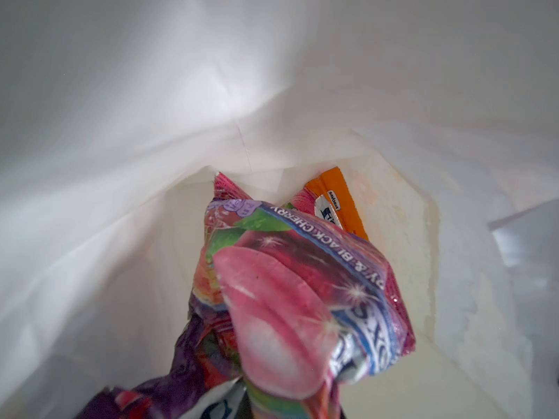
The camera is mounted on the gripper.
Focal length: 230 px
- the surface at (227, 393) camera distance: 2.7 inches
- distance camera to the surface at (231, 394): 2.7 inches
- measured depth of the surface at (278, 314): 3.1 inches
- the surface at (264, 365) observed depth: 2.8 inches
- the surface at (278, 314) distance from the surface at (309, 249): 1.1 inches
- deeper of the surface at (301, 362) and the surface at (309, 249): The surface at (309, 249)
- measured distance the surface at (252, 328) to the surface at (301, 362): 0.7 inches
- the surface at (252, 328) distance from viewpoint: 3.0 inches
